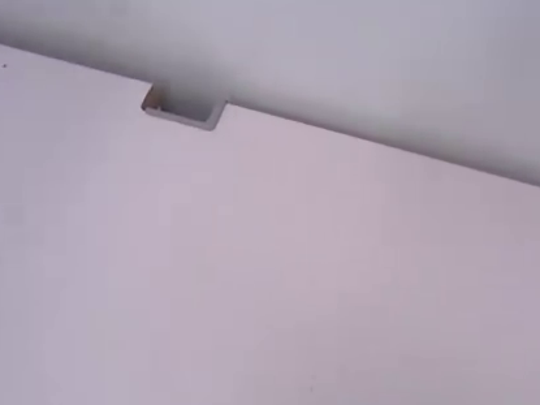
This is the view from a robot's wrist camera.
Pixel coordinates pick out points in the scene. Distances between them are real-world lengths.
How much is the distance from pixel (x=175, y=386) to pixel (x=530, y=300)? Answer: 257mm
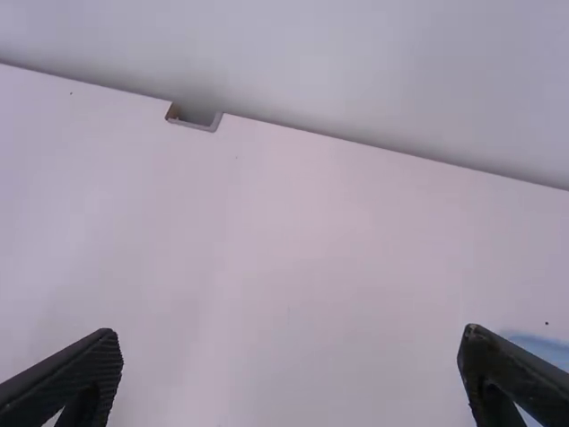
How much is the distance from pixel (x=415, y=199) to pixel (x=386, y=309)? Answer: 130mm
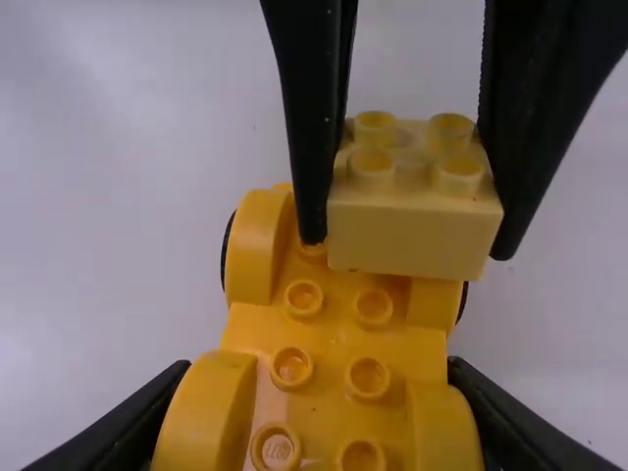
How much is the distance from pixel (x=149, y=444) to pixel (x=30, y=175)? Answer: 136mm
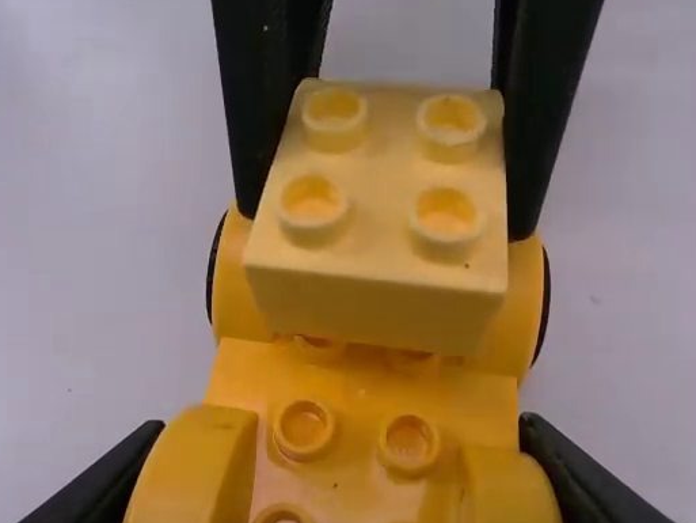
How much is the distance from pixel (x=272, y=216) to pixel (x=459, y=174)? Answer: 26mm
